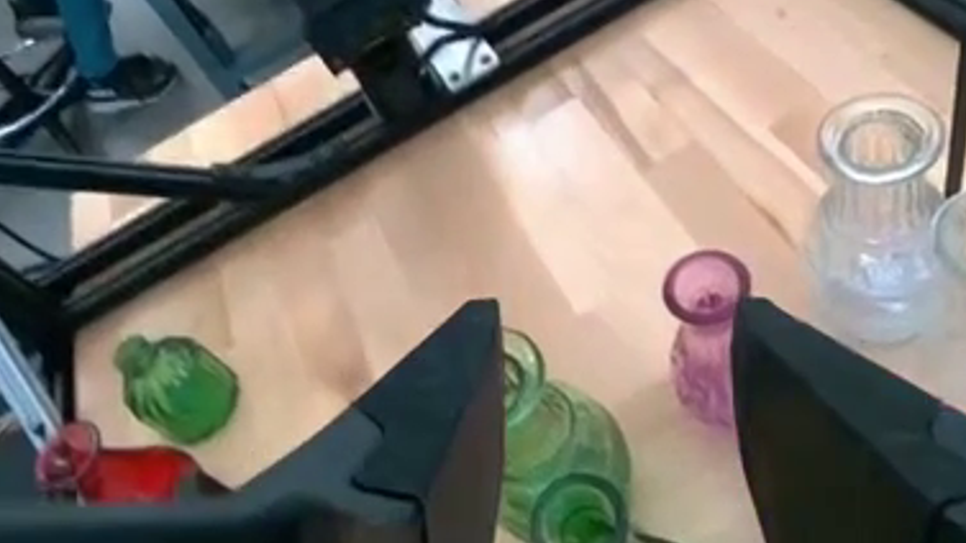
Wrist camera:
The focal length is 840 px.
Prompt: Cutting the print down the middle and keeping only the right piece, would you still have most of the pink vase?
a: no b: yes
Response: b: yes

Prompt: If a divider is placed between the pink vase and the green vases, on which side of it in the image does the green vases end up, left or right?
a: right b: left
Response: b: left

